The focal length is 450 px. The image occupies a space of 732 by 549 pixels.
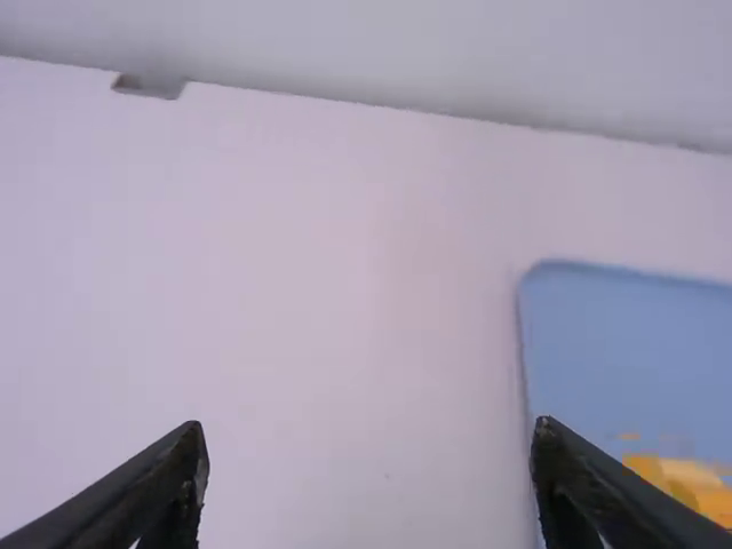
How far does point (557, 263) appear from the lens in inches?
13.86

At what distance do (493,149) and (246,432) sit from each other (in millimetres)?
331

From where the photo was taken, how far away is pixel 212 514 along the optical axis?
0.249m

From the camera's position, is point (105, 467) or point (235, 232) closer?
point (105, 467)

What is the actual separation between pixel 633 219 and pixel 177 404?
1.301 feet

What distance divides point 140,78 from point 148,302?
0.275m

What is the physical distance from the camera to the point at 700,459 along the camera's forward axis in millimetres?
286

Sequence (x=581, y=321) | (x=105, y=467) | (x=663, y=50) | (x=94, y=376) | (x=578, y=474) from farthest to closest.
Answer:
(x=663, y=50)
(x=581, y=321)
(x=94, y=376)
(x=105, y=467)
(x=578, y=474)

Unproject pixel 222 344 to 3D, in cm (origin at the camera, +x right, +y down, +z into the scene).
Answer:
(-9.7, 4.4, 30.1)

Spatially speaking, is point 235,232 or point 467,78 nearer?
point 235,232

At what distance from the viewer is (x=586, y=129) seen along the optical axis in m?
0.466

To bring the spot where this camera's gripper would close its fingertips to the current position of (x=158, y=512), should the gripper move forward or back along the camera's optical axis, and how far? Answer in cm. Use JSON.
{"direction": "back", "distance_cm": 2.1}

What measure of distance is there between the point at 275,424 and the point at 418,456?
90 millimetres

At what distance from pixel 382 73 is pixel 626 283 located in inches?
11.52

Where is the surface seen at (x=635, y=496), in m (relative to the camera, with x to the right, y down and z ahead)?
(0.037, 0.030, 0.061)

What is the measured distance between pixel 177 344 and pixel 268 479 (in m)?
0.107

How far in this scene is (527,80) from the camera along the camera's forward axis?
16.91 inches

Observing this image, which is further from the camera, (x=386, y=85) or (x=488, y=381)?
(x=386, y=85)

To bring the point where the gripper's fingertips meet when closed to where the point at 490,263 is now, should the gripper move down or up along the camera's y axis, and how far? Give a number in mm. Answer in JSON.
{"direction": "up", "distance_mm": 48}

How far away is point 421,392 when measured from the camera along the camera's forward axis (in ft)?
0.971

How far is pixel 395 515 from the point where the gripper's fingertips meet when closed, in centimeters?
19.1

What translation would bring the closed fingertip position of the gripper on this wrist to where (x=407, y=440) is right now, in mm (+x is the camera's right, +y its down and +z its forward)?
(24, 66, 184)

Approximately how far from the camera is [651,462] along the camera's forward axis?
252mm

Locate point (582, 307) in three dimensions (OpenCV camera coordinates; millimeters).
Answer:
(163, 21, 338)

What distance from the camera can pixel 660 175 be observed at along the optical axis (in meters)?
0.430

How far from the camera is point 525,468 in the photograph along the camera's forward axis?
27.7cm

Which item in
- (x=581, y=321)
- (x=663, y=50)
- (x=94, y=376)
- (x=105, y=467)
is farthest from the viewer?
(x=663, y=50)
